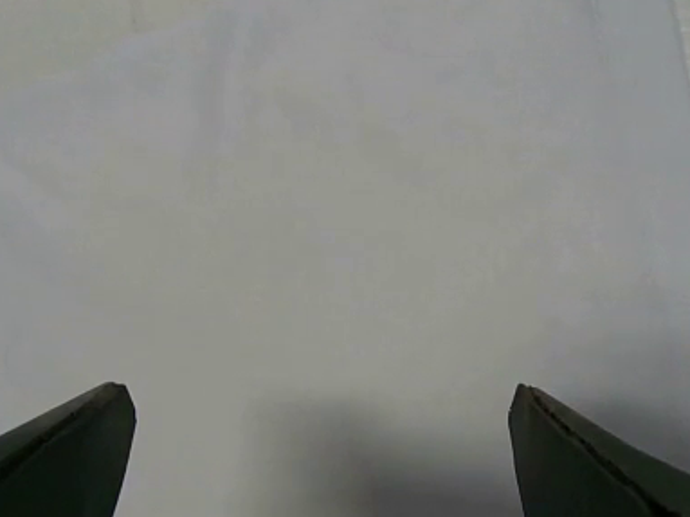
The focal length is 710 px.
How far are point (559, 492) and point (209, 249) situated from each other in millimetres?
151

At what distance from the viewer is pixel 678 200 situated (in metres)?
0.185

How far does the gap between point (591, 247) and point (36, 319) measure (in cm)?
19.4

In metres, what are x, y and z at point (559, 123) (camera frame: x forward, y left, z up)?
(0.199, -0.059, 0.037)

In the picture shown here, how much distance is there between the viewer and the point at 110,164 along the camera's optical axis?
25.5 cm

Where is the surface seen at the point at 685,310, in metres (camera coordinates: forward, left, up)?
(0.180, -0.088, -0.013)

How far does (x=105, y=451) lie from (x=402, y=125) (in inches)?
5.13

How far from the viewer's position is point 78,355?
0.818ft

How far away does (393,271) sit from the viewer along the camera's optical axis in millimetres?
211

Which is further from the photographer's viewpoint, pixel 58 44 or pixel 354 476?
pixel 58 44

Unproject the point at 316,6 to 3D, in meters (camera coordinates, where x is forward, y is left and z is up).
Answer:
(0.233, 0.009, 0.080)

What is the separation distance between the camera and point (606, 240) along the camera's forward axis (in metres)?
0.190

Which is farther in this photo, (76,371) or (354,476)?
(76,371)

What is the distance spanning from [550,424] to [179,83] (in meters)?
0.181

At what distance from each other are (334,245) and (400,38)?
6.6cm

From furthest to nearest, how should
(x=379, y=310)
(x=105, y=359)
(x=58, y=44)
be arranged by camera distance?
(x=58, y=44)
(x=105, y=359)
(x=379, y=310)

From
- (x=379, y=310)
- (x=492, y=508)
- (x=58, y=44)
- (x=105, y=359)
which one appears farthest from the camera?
(x=58, y=44)

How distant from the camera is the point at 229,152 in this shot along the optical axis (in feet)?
0.779

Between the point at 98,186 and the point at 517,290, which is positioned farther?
the point at 98,186

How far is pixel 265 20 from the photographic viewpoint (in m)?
0.239

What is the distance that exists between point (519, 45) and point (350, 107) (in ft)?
0.173

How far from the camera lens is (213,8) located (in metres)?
0.248

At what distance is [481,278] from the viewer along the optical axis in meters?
0.201
